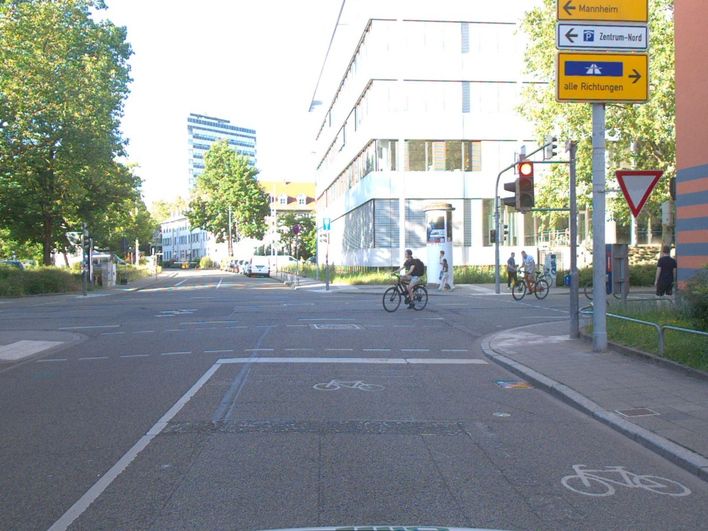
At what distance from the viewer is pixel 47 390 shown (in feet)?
30.9

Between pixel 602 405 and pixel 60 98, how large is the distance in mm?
30459

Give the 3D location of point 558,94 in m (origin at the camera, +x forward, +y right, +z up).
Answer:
(11.15, 3.20, 2.55)

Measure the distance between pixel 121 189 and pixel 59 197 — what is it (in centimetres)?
363

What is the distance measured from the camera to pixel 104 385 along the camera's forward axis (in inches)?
375

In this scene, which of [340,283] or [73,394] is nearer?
[73,394]

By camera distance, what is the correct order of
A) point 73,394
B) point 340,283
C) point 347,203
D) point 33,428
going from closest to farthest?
point 33,428 → point 73,394 → point 340,283 → point 347,203

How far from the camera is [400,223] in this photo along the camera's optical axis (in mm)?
47356

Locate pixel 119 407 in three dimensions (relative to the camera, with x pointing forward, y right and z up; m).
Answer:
(7.69, -2.52, -1.46)

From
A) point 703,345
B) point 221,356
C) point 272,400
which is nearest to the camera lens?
point 272,400

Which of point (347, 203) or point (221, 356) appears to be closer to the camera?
point (221, 356)

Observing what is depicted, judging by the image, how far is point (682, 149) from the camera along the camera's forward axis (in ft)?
56.1

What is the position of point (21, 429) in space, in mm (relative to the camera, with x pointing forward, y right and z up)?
(7070, -3281, -1542)

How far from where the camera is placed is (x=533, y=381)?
9.84 metres

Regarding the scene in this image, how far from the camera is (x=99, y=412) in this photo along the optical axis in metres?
7.71

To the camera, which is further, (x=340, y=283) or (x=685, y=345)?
(x=340, y=283)

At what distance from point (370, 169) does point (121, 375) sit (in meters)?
40.1

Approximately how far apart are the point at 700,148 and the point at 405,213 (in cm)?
2736

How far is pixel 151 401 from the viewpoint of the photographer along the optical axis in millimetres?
8127

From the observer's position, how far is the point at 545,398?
8.37m

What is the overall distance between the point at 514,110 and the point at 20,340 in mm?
31692

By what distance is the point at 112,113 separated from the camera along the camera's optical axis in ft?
118

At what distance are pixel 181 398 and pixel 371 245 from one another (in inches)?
1604
